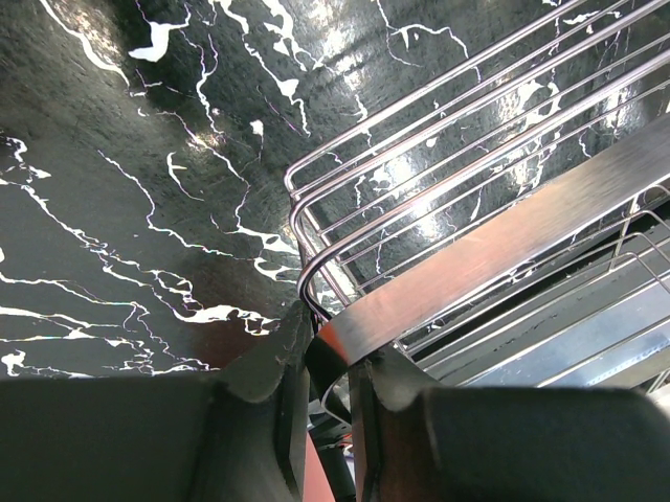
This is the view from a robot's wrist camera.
**How far back from the lens is the surface at [535, 183]?
A. 18.0 centimetres
B. 38.6 centimetres
C. 26.3 centimetres**
C

**How far back from the lens is the surface at [322, 228]?
A. 22.4 centimetres
B. 12.3 centimetres**
A

**How far back from the lens is the surface at [423, 288]?
A. 5.4 centimetres
B. 9.8 centimetres**
B

**How far back from the lens is the surface at [580, 145]?
A. 51.0 centimetres
B. 25.3 centimetres**
B

**How far back from the lens is the surface at [197, 150]?
A. 16.8 centimetres
B. 8.8 centimetres**
A

